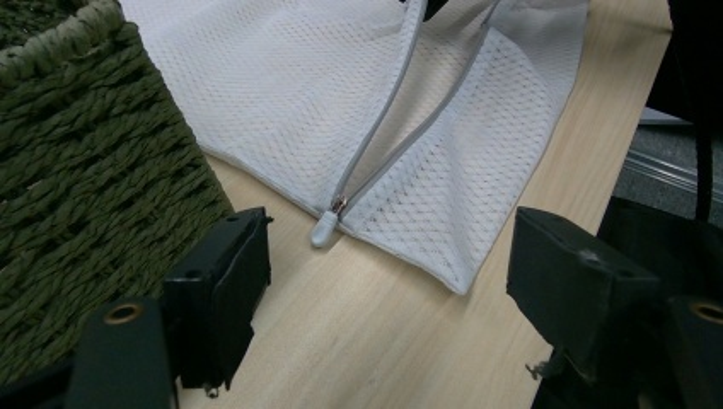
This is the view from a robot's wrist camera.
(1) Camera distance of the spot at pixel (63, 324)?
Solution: Around 13.4 cm.
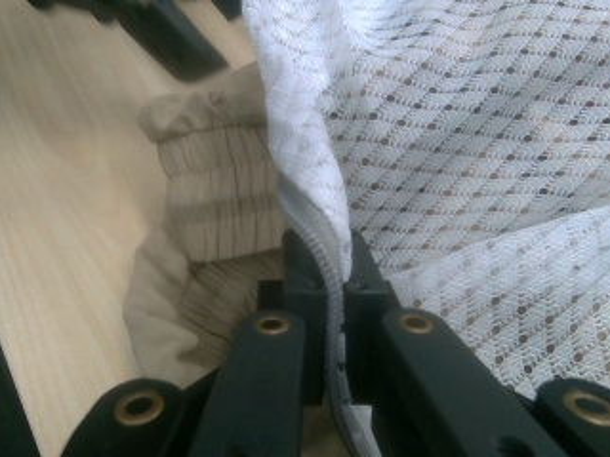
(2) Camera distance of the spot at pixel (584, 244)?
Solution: Around 16.3 cm.
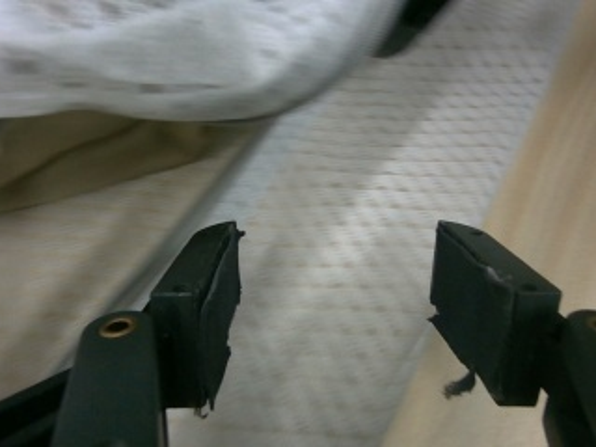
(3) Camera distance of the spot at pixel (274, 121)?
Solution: Around 14.1 cm.
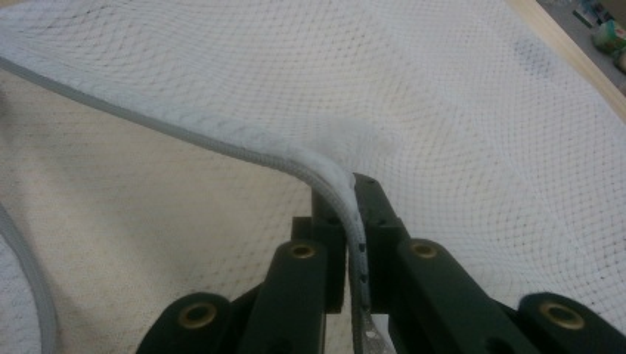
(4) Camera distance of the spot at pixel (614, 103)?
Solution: Around 31.9 cm.
